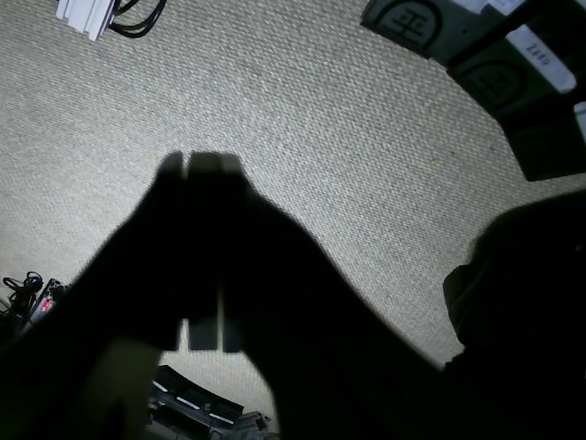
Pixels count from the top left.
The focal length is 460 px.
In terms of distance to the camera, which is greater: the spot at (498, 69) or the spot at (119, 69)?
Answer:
spot at (119, 69)
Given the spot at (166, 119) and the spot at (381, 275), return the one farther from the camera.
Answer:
spot at (381, 275)
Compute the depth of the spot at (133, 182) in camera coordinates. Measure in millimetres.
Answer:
863
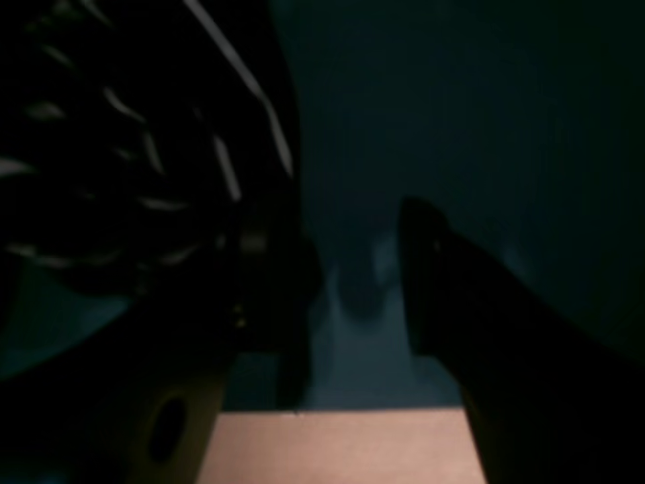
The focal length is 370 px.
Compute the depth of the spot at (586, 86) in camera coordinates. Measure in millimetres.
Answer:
111
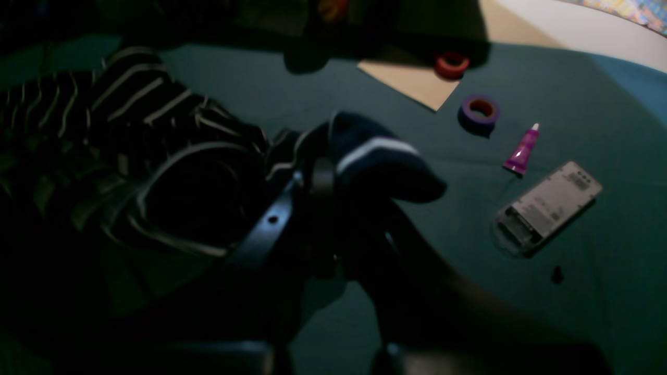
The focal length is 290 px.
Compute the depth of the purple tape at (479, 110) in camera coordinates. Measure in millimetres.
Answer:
400
